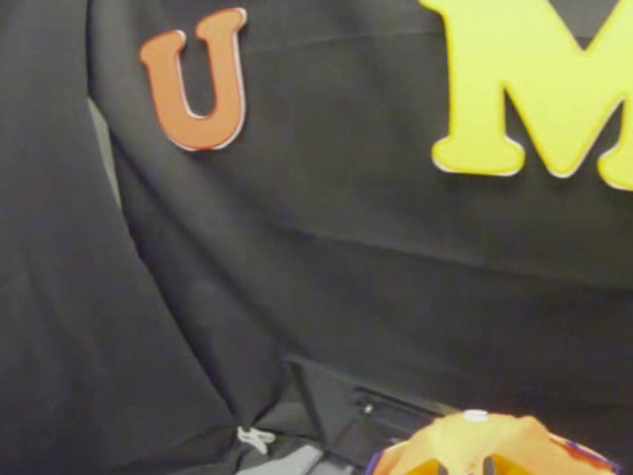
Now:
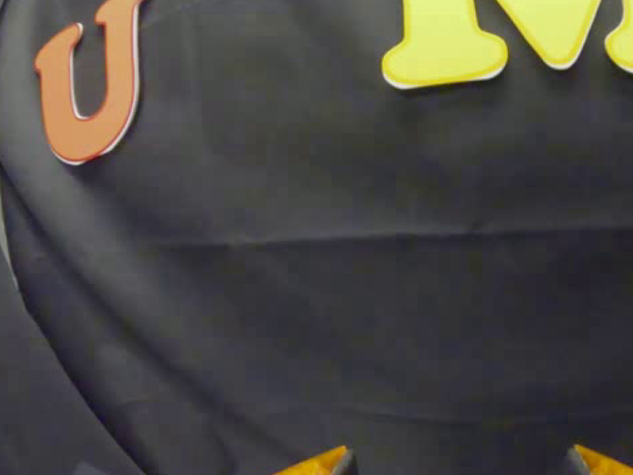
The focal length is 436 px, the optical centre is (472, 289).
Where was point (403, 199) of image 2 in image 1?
[444, 236]
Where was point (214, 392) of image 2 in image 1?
[283, 327]
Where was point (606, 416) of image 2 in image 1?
[566, 400]
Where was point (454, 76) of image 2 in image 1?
[482, 169]
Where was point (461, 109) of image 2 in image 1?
[487, 188]
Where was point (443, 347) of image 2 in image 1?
[458, 331]
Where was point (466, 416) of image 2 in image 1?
[467, 377]
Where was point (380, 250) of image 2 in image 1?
[424, 264]
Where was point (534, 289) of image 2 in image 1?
[526, 309]
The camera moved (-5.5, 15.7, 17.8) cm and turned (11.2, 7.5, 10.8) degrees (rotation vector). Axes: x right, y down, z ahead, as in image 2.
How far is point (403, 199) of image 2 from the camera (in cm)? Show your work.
In image 1: (444, 236)
Lens distortion: too large to triangulate
Depth by eye ≈ 43.8 cm
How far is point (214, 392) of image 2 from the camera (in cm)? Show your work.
In image 1: (283, 327)
Lens distortion: too large to triangulate
Depth by eye ≈ 65.7 cm
